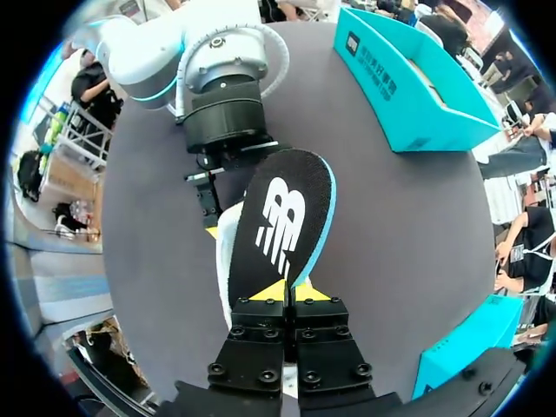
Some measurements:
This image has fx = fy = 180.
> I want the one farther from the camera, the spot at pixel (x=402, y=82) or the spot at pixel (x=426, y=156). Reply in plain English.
The spot at pixel (x=426, y=156), I'd say.
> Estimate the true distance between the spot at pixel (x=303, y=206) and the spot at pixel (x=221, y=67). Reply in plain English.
Straight line: 6.4 inches.
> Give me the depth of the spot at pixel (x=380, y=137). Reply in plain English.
Somewhere near 11.2 inches.
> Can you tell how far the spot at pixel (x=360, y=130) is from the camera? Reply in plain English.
11.2 inches or so.
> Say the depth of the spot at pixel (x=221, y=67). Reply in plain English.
5.1 inches, roughly.
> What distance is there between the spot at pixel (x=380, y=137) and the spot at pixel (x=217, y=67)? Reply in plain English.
11.2 inches
